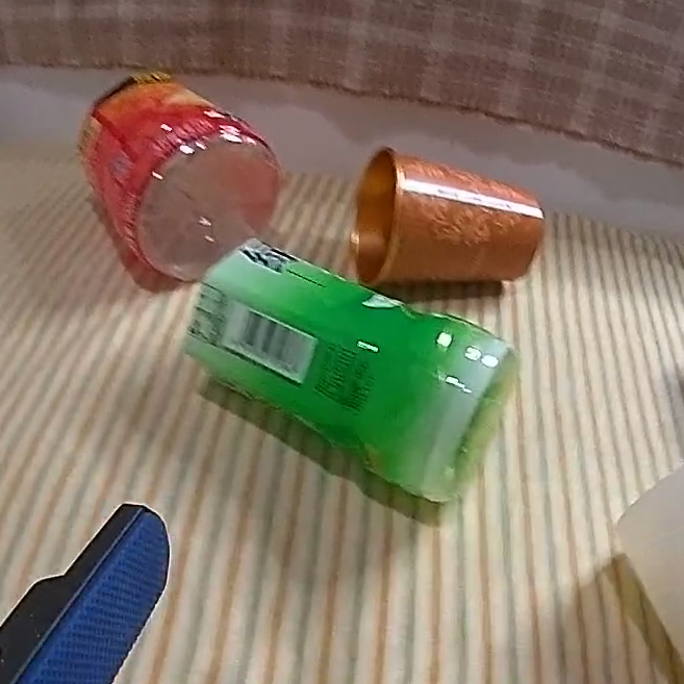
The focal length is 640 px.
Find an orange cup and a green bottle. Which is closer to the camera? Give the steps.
Orange cup: pixel (442, 218), depth ≈ 30.0 cm
Green bottle: pixel (354, 374), depth ≈ 21.6 cm
Comparison: 21.6 < 30.0
Answer: green bottle
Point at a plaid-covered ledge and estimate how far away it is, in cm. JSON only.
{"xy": [427, 9], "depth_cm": 33.6}
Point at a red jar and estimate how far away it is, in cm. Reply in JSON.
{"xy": [177, 186], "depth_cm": 26.8}
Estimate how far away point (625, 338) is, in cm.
34.8
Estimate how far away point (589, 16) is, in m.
0.337
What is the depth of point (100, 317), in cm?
27.6
